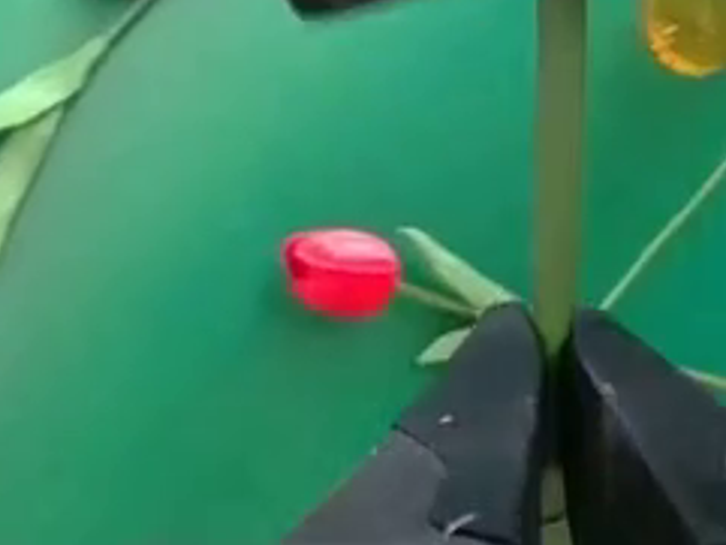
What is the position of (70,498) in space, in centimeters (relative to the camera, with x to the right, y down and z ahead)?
(-10.2, 7.9, 36.6)

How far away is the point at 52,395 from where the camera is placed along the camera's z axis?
1.209 ft

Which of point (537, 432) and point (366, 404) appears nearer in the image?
point (537, 432)

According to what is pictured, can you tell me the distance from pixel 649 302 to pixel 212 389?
0.22m

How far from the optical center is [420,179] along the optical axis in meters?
0.44

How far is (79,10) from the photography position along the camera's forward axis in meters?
0.39

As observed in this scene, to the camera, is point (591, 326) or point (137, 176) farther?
point (137, 176)

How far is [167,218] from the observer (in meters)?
0.39

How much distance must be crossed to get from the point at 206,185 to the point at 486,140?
136 millimetres

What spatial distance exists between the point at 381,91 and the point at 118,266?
139 mm

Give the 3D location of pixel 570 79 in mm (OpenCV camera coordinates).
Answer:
(24, -22, 107)

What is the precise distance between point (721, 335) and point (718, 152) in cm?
10.0

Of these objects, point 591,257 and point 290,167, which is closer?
point 290,167

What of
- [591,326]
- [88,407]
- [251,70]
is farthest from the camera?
[251,70]

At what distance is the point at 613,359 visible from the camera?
8.8 centimetres

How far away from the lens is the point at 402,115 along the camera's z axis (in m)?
0.44

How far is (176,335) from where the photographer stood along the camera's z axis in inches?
15.29

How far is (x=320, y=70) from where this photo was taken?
42.8 cm

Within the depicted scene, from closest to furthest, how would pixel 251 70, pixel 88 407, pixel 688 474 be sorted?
pixel 688 474, pixel 88 407, pixel 251 70

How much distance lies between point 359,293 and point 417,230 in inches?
1.90

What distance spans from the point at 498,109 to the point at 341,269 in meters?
0.13

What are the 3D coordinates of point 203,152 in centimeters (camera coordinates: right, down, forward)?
(-6.4, -5.0, 40.2)

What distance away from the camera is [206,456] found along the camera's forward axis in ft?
1.27
